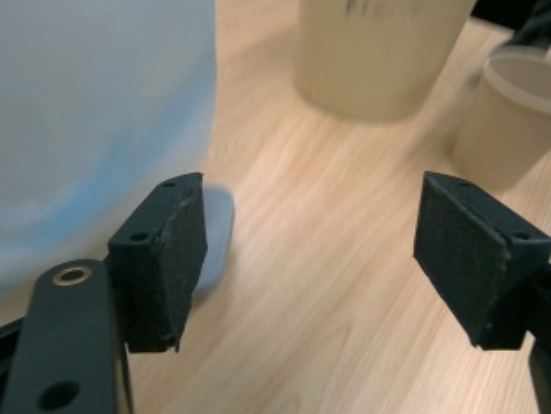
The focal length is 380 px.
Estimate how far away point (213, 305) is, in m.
0.216
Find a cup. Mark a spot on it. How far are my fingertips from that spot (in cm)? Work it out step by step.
Where the fingertips would meet: at (321, 218), depth ≈ 11.2 cm
Cup: at (375, 44), depth ≈ 28.1 cm
Forward = object depth - fingertip depth = 28.1 - 11.2 = 16.9 cm
Right of the fingertips ≈ 5.6 cm
Down from the fingertips ≈ -12.5 cm
Straight-line distance = sqrt(forward^2 + right^2 + down^2) = sqrt(16.9^2 + 5.6^2 + (-12.5)^2) = 21.8 cm
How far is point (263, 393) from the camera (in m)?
0.188
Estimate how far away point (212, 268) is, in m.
0.196
